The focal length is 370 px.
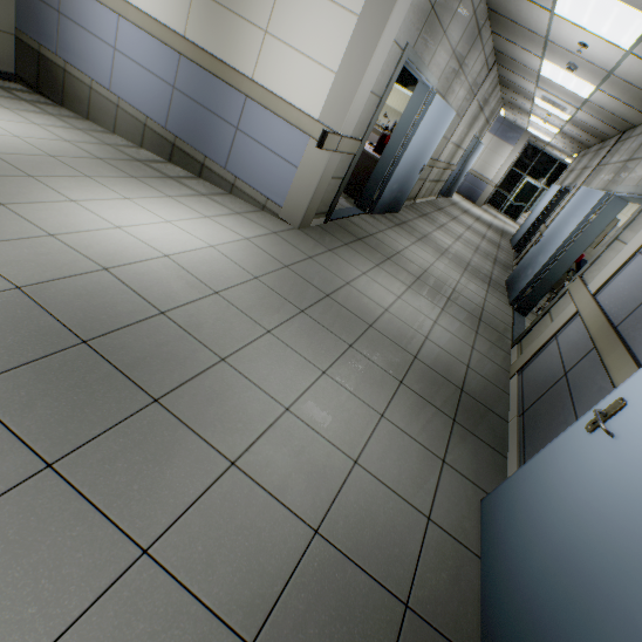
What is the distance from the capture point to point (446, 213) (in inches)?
428

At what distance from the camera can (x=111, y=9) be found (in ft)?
15.6

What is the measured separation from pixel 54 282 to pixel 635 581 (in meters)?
2.95

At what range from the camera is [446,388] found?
3.19 meters

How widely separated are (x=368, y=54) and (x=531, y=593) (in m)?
4.30

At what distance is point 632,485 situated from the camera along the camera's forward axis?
1332 millimetres

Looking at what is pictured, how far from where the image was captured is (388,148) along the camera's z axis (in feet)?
19.9

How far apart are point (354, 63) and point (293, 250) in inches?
74.7

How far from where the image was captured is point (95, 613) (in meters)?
1.20

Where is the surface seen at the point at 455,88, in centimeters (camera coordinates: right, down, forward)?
(239, -410, 662)

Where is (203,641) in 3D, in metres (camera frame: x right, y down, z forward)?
(-0.39, 1.07, 1.25)

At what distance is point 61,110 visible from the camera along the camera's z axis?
5472 millimetres

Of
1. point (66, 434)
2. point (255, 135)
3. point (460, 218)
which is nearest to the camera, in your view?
point (66, 434)

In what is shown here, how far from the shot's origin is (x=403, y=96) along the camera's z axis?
1371cm

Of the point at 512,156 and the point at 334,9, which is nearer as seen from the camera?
the point at 334,9

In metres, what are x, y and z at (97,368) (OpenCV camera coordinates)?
(-1.10, 0.24, 1.91)

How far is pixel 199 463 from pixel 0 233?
2018mm

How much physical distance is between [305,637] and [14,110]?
6115 millimetres

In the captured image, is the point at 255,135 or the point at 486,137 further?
the point at 486,137

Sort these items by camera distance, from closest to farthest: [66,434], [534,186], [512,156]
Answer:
[66,434] < [512,156] < [534,186]

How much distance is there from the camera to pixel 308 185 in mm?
4356

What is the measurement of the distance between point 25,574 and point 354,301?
117 inches

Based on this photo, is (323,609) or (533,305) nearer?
(323,609)
